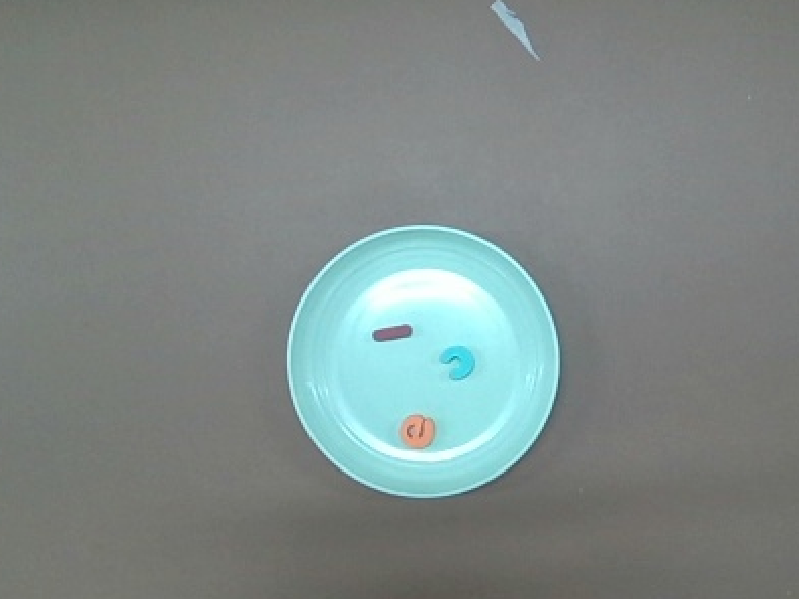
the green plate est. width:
199 mm
